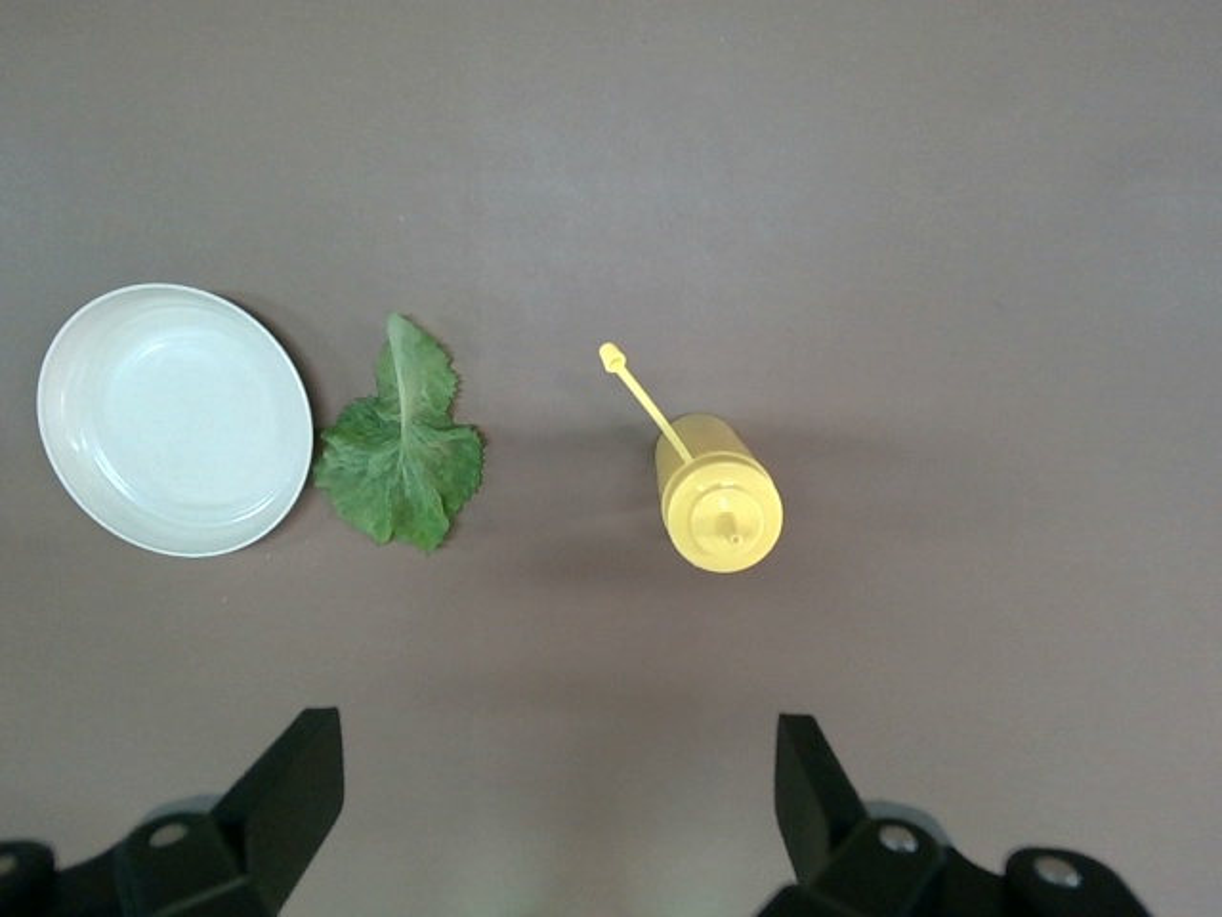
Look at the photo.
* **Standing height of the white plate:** 2.1 centimetres
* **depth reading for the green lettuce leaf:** 53.6 centimetres
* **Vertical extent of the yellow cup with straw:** 17.3 centimetres
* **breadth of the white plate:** 20.0 centimetres
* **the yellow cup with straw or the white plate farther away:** the white plate
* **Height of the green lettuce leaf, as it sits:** 2.9 centimetres
